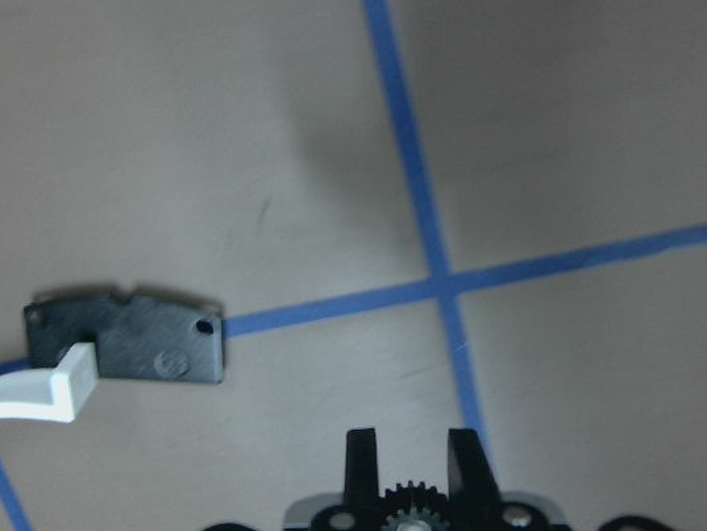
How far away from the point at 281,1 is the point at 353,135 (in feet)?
0.19

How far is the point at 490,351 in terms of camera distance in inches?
11.02

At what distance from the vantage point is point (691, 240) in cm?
26.1

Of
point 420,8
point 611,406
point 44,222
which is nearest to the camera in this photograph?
point 420,8

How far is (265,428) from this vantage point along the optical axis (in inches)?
11.61

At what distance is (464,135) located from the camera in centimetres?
24.8

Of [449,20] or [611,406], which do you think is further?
[611,406]

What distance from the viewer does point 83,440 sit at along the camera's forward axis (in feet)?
0.98

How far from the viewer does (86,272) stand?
0.882 feet

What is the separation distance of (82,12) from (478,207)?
0.18 meters

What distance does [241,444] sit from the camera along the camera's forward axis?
0.30 m

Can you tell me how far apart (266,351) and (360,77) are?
128mm

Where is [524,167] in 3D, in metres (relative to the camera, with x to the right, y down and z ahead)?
(0.072, -0.041, 0.252)

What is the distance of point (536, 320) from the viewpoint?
27.5cm

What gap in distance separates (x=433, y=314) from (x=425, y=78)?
10.3 centimetres

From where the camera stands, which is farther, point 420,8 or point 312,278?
point 312,278

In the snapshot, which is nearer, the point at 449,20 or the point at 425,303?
the point at 449,20

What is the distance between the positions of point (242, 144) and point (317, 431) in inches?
5.50

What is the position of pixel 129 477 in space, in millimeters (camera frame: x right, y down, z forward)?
(-110, 104, 305)

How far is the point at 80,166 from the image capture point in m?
0.25

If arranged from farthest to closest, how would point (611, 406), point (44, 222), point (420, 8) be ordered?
point (611, 406) → point (44, 222) → point (420, 8)

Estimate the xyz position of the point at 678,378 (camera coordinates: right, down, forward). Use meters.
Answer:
(0.152, 0.053, 0.283)

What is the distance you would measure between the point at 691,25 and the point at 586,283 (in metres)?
0.11
